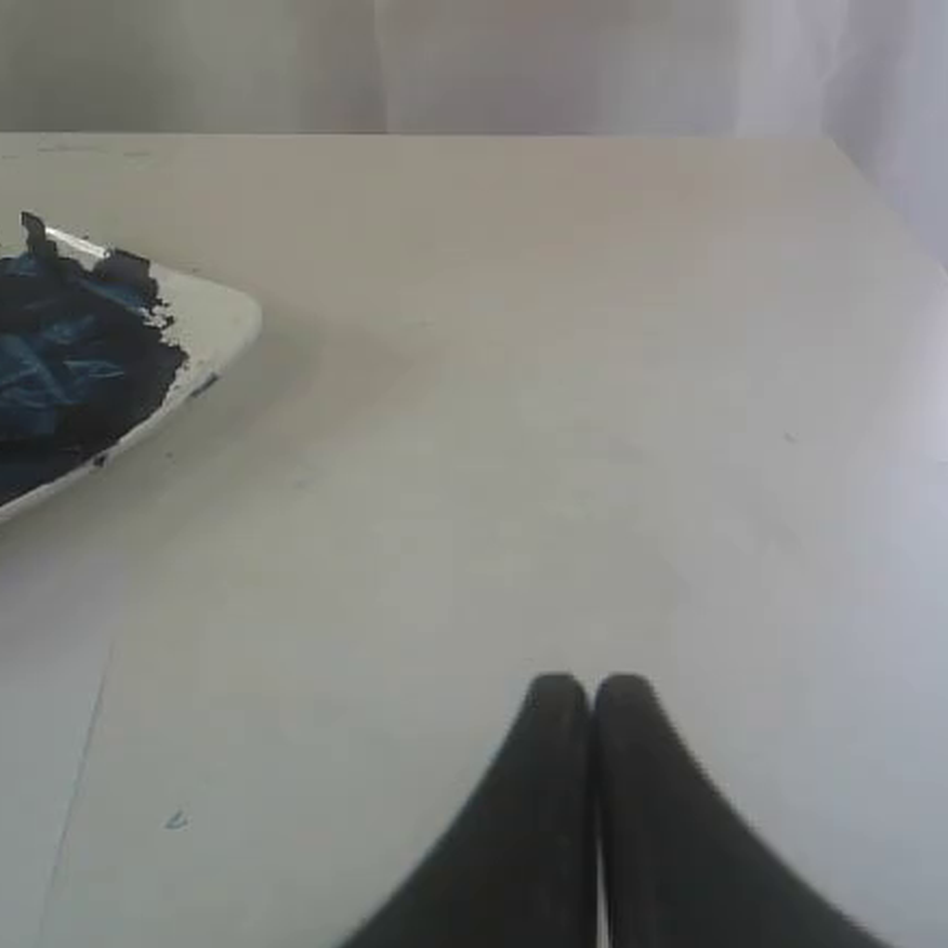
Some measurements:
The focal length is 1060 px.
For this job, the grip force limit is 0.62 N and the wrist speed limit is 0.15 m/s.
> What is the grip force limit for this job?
The grip force limit is 0.62 N.
> left or right of the gripper, the dish seen at (208, 334)?
left
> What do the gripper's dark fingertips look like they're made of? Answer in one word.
Rubber
> With 70 cm more along my pointing direction, would I still be short of the dish seen at (208, 334)? Return a boolean.
False
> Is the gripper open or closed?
The gripper is closed, or very nearly so.
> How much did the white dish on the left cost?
Can't tell from the photo.
